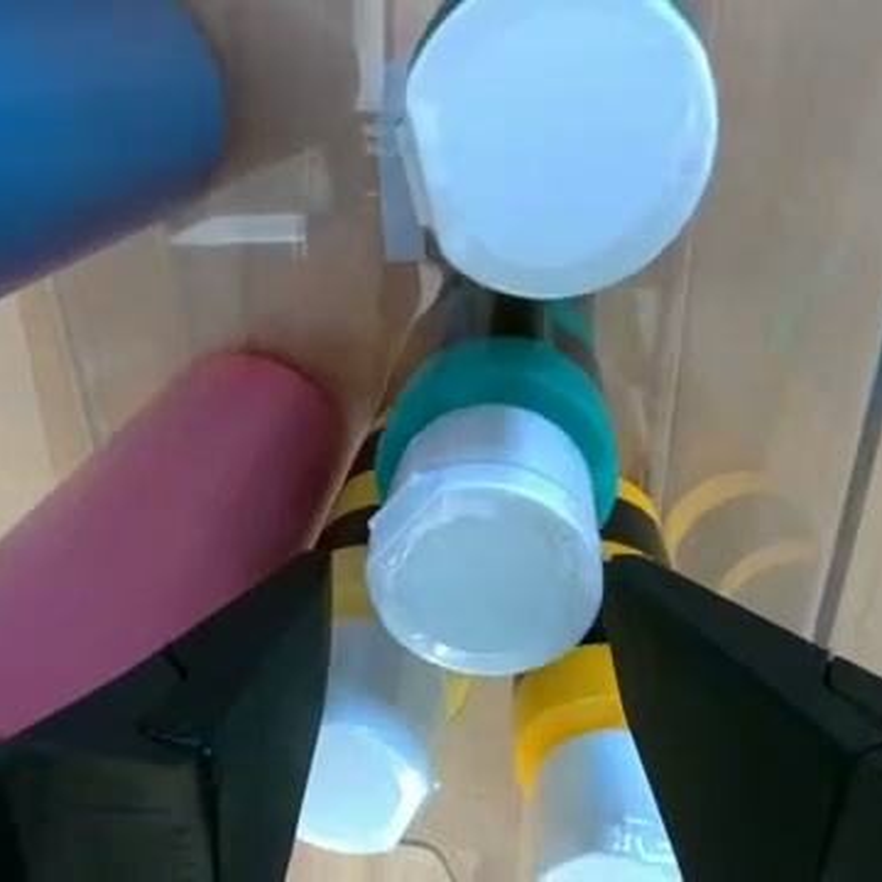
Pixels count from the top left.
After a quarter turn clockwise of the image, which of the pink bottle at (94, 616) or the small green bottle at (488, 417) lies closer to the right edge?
The small green bottle.
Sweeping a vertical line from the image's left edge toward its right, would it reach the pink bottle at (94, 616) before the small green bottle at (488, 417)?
Yes.
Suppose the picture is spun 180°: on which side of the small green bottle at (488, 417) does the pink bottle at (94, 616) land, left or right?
Right.
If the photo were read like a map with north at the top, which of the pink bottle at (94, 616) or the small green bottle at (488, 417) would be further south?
The pink bottle.
